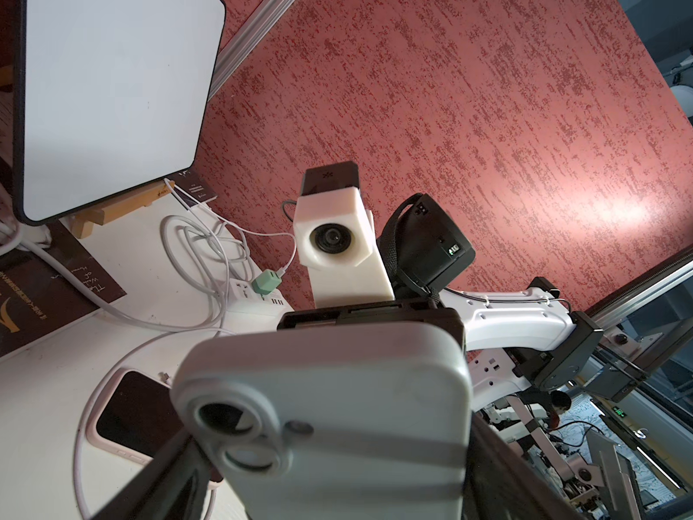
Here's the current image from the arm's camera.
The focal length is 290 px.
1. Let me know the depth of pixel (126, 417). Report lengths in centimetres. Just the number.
28
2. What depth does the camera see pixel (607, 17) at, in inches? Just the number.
24
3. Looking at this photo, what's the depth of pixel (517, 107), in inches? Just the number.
26
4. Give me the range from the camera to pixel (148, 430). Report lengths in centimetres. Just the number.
29
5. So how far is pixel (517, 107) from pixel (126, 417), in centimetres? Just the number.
86
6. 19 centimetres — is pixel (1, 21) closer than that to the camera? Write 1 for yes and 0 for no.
0
